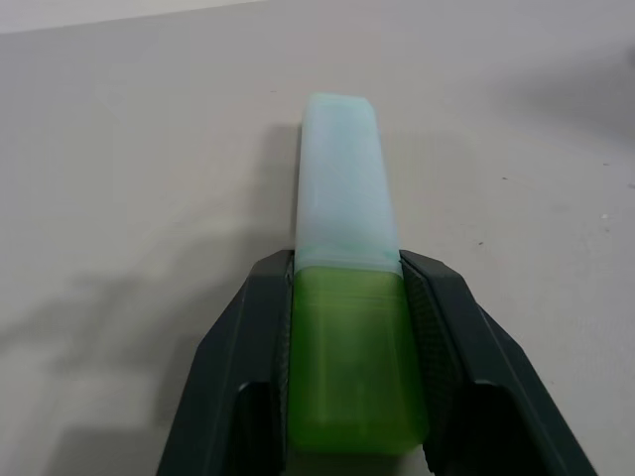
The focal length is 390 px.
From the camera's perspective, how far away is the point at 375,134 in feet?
0.452

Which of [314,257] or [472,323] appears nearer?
[472,323]

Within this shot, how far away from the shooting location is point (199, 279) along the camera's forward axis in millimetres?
111

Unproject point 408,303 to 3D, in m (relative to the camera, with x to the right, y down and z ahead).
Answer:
(0.020, 0.014, 0.087)

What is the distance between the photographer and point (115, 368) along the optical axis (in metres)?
0.094

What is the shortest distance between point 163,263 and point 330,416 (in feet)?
0.228

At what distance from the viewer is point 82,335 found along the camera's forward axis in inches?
3.91

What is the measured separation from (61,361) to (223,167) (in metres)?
0.080

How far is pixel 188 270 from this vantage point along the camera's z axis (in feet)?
0.372

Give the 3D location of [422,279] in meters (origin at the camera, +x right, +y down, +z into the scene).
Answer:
(0.021, 0.008, 0.079)

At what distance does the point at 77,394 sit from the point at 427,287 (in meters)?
0.083

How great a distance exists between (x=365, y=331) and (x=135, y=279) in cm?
6.8

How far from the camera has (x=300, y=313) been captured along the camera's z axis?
0.276 feet

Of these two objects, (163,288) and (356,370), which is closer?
(356,370)

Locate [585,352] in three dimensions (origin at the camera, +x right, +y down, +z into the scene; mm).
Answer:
(68, 29, 98)

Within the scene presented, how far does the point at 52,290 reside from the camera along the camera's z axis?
0.352 ft

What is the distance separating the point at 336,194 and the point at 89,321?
0.242ft

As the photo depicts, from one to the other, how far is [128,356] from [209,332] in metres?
0.043

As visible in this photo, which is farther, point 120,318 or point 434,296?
point 120,318

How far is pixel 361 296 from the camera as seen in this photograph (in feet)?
0.284

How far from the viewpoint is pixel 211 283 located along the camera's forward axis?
4.35 inches
